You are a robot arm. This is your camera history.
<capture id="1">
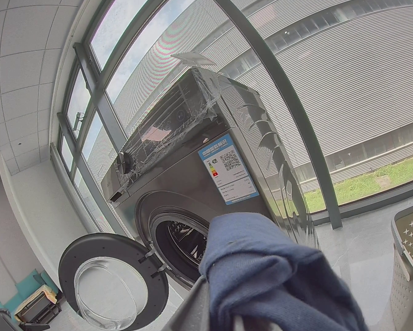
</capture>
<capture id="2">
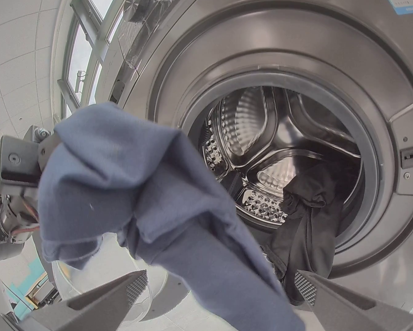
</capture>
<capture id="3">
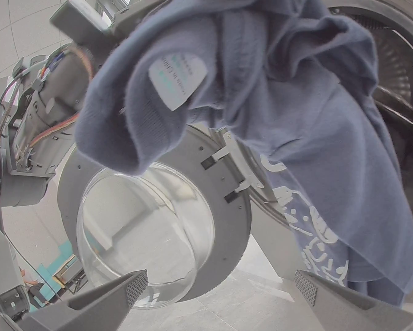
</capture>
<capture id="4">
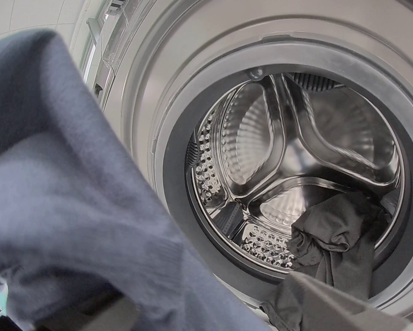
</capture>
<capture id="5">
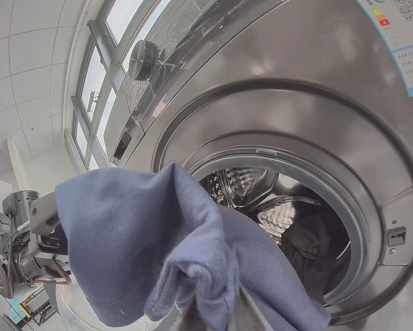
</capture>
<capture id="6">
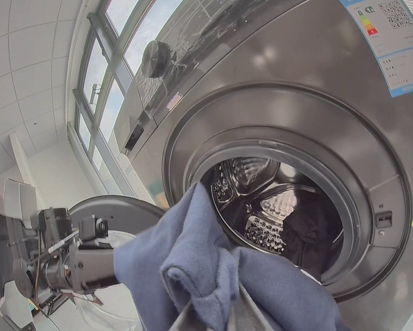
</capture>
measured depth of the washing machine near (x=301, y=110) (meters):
0.150
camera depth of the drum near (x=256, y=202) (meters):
0.584
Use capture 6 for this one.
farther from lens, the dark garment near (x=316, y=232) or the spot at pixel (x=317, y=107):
dark garment near (x=316, y=232)
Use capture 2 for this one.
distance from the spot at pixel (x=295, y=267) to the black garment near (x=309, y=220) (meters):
0.089
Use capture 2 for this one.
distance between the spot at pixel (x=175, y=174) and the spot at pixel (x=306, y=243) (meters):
0.250
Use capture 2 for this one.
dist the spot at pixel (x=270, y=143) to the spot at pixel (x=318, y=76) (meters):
0.353
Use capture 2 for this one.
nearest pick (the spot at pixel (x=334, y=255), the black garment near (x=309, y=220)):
spot at pixel (x=334, y=255)
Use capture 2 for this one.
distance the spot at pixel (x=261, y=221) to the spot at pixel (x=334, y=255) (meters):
0.180
